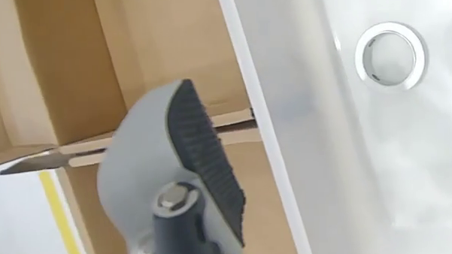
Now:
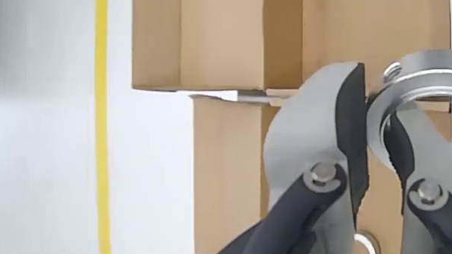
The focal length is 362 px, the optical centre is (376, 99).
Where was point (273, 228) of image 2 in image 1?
on the gripper
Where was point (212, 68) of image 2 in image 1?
[21, 123]
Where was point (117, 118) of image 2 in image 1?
hidden
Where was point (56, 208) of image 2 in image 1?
out of view
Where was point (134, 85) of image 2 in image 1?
out of view
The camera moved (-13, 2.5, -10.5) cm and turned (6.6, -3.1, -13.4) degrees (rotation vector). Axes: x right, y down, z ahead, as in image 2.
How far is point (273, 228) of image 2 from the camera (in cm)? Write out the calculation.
Same point in image 1: it moves with the camera, so can't triangulate
Depth by eye ≈ 8.0 cm
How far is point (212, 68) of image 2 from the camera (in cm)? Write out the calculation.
Same point in image 1: (21, 123)
Lens distortion: too large to triangulate
Depth by eye ≈ 47.7 cm
